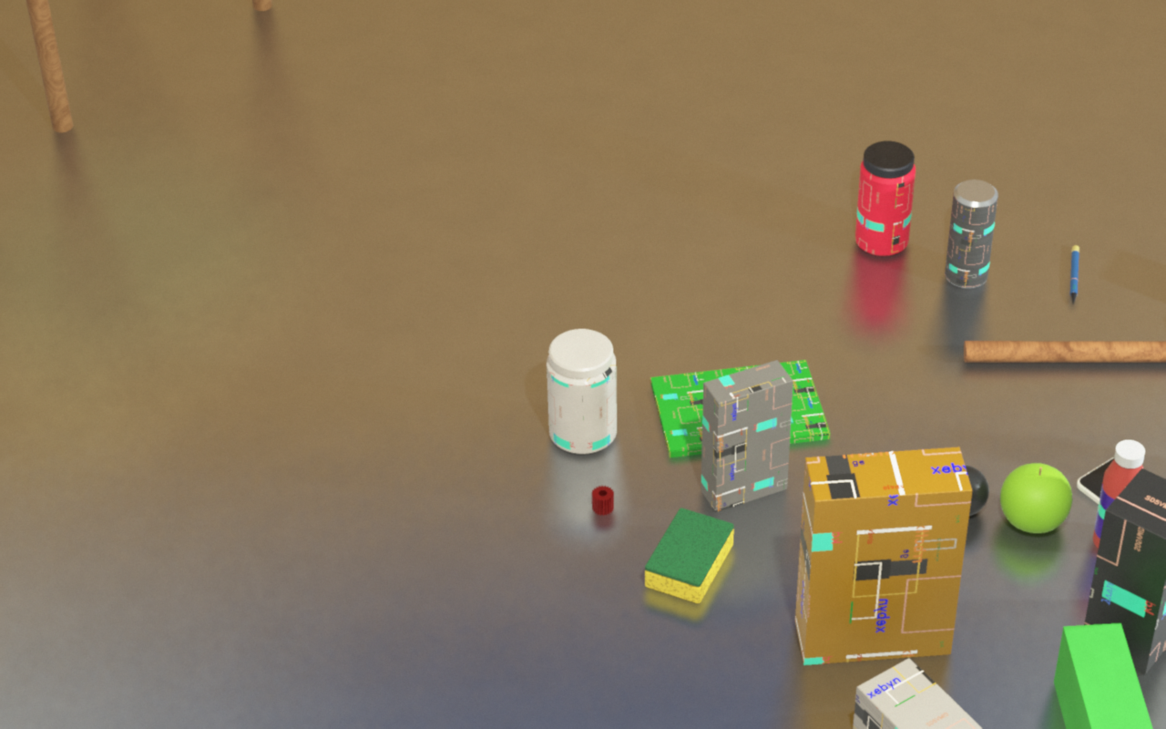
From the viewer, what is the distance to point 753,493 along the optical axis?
2.585m

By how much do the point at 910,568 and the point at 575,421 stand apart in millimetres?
466

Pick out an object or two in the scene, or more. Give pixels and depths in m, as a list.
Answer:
- gear [602,500]: 2.564 m
- can [971,233]: 2.800 m

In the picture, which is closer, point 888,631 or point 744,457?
point 888,631

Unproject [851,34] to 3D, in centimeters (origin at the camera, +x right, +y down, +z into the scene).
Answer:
(38.0, -46.8, 328.7)

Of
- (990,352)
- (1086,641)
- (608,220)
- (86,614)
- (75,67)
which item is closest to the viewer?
(1086,641)

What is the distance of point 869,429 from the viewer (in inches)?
105.32

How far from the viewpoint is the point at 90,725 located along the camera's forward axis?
93.20 inches

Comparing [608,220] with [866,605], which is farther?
[608,220]

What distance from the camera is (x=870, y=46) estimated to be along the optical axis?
3262mm

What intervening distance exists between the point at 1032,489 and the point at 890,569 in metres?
0.261

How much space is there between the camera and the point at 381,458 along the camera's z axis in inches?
104.49

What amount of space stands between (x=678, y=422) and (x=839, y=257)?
1.233 feet

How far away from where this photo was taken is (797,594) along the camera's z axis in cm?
242.3

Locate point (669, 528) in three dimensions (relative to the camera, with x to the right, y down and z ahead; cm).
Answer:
(9.5, 17.8, 251.8)

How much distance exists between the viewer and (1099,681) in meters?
2.277

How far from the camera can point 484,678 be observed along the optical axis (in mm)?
2405

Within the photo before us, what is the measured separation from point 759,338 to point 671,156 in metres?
0.383
